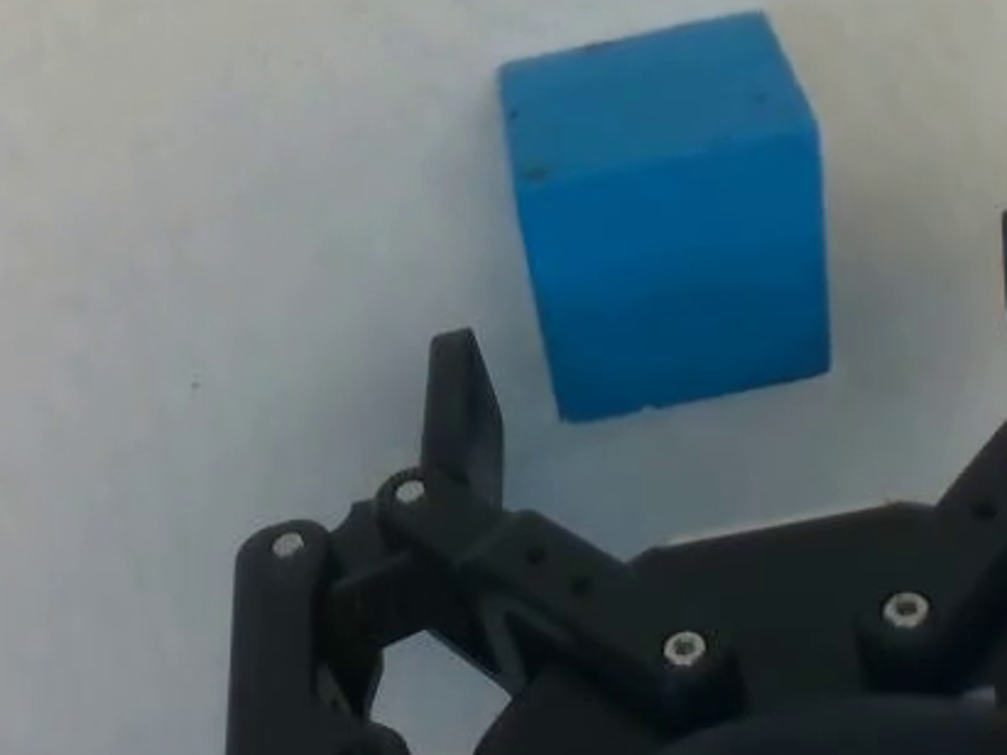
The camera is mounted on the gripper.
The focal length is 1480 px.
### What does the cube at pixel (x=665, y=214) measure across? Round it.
5 cm.

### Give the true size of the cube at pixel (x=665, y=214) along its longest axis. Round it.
6 cm.

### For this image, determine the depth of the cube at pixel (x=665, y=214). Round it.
23 cm.

